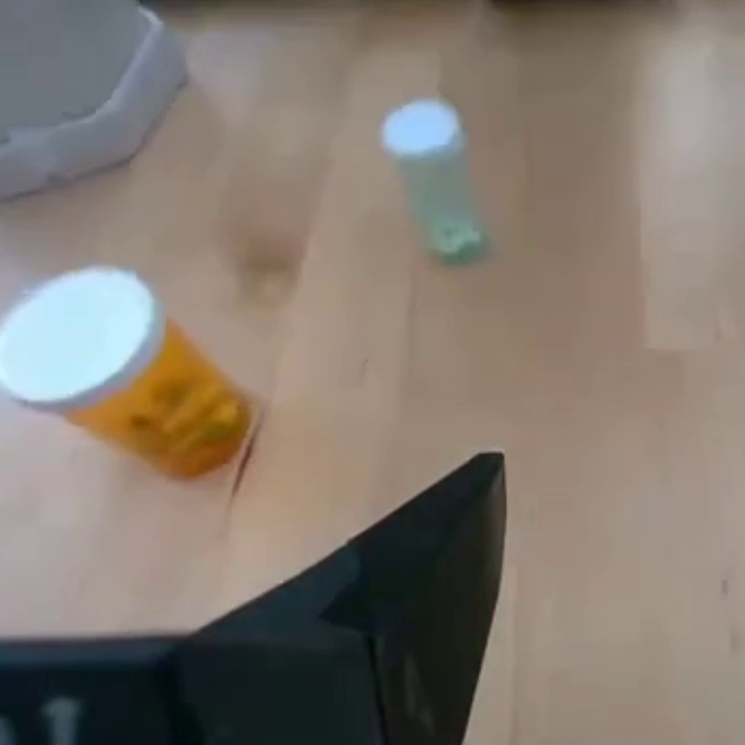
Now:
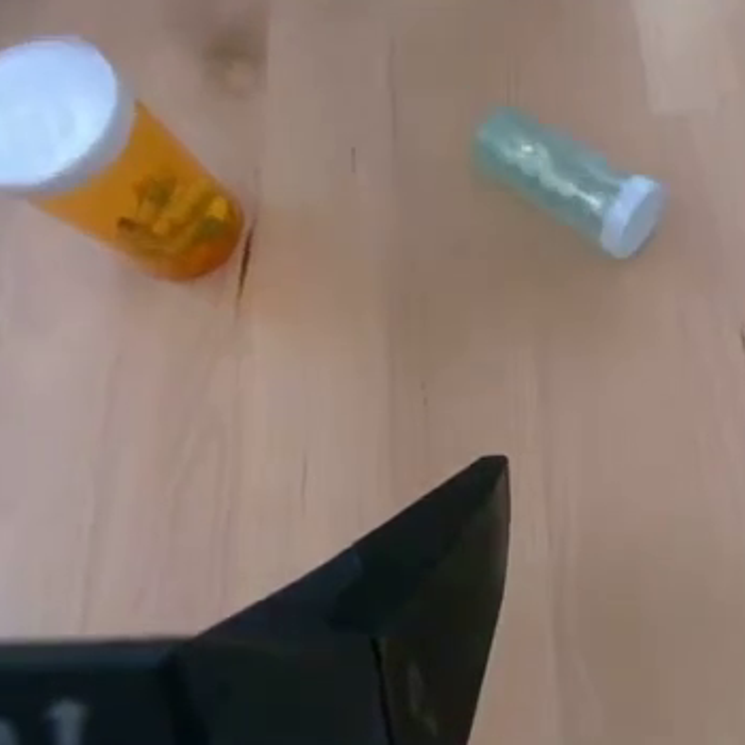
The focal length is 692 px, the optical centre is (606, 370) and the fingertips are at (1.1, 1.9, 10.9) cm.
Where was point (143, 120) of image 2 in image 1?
[172, 334]
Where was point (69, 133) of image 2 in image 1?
[102, 353]
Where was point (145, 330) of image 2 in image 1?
[138, 523]
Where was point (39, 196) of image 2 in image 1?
[67, 409]
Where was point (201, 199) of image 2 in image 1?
[213, 401]
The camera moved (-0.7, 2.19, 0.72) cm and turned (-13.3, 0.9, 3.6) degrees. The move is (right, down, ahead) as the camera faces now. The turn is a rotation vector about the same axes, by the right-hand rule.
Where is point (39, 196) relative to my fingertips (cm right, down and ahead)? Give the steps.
Match in image 1: (67, 409)
Lens distortion: small
Corrected for the turn = (67, 409) rotated by (13.3, -0.9, -3.6) degrees = (43, 282)
Disparity in y = 282 - 196 = 86 px
Pixels from centre = 282 - 370 = -88 px
Depth = (focal length * move down - pixels from centre * move ahead) / disparity = (692 * 2.19 - (-88) * 0.72) / 86 = (1515.48 - (-63.36)) / 86 = 1578.84 / 86 = 18.4 cm
Right of the camera: about -15.3 cm
Down from the camera: about -4.7 cm
Offset = (right, down, depth) - fingertips = (-15.3, -4.7, 18.4) - (1.1, 1.9, 10.9) = (-16.4, -6.6, 7.5) cm
Between the fingers? no
